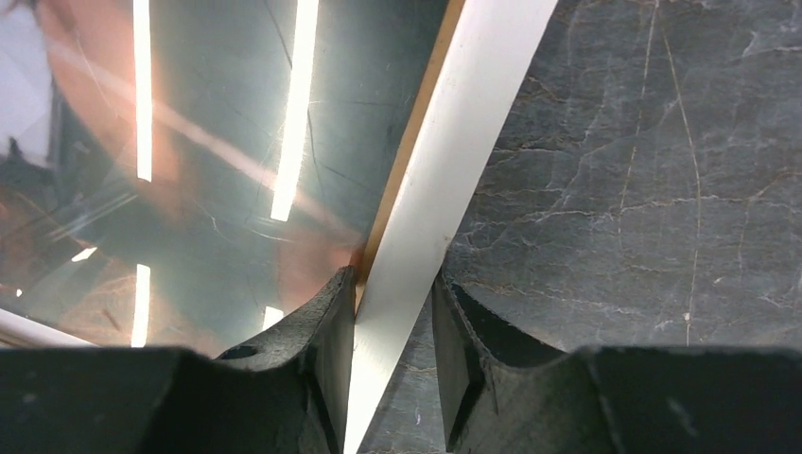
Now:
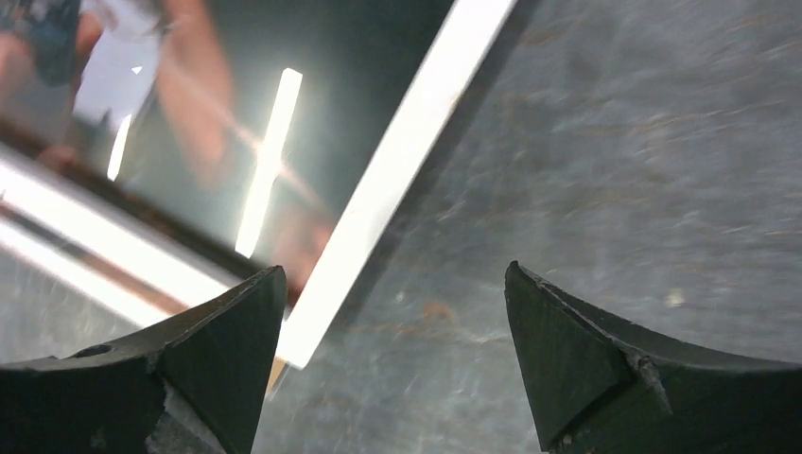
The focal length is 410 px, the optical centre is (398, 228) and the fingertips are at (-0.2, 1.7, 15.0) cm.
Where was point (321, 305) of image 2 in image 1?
[376, 365]
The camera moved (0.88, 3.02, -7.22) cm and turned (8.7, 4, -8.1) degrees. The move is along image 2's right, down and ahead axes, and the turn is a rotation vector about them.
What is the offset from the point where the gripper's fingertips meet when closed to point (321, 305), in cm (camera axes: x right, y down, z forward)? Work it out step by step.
Same point in image 1: (376, 365)
Lens distortion: small
Without the rotation = (376, 365) rotated by (-8.7, -4, 8.1) degrees = (320, 433)
Shift in y = 433 - 305 = 128 px
Pixels from centre = 433 - 228 = 205 px
Depth = (focal length * move down - pixels from centre * move ahead) / shift = (410 * 3.02 - 205 * (-7.22)) / 128 = (1238.2 - (-1480.1)) / 128 = 2718.3 / 128 = 21.2 cm
Right of the camera = (x - centre x) * depth / focal length = (321 - 398) * 21.2 / 410 = -4.0 cm
Down from the camera = (y - centre y) * depth / focal length = (305 - 228) * 21.2 / 410 = 4.0 cm
Offset = (right, down, depth) - fingertips = (-4.0, 4.0, 21.2) - (-0.2, 1.7, 15.0) = (-3.8, 2.3, 6.2) cm
Between the fingers? no
